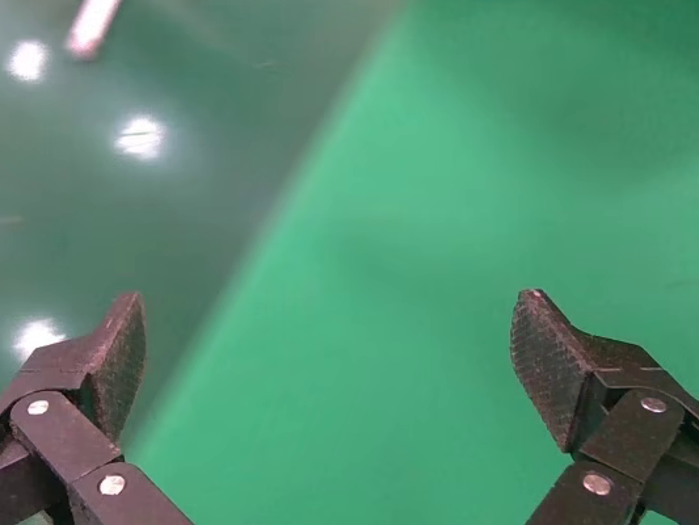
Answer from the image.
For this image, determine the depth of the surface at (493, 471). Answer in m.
0.268 m

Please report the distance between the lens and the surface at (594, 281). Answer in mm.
265 mm

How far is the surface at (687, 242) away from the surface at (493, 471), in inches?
5.1 in

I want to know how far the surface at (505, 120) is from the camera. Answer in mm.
290 mm

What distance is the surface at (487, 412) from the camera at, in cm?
27.3 cm

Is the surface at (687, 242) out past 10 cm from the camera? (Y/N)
Y

